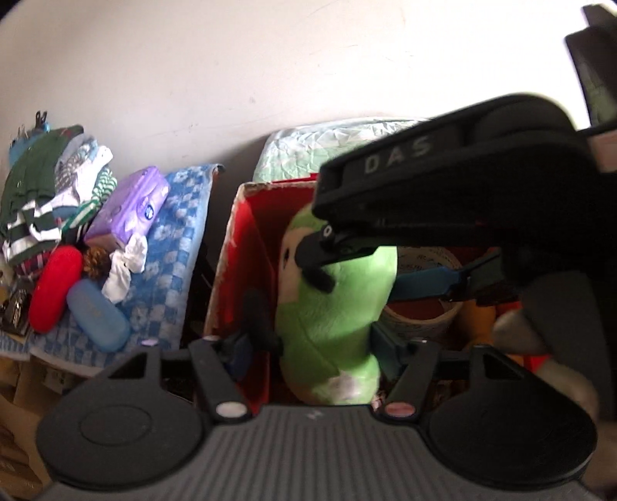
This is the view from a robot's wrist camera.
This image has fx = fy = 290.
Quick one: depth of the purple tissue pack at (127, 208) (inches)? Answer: Around 14.3 in.
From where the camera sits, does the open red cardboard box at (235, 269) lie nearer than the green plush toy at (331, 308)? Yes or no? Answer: No.
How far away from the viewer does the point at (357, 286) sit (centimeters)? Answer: Around 14.0 cm.
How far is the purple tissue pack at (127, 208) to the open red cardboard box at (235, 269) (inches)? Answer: Around 12.6 in.
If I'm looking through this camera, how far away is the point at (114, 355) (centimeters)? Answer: Around 27.3 cm.
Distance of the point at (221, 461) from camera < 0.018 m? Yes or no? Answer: No.
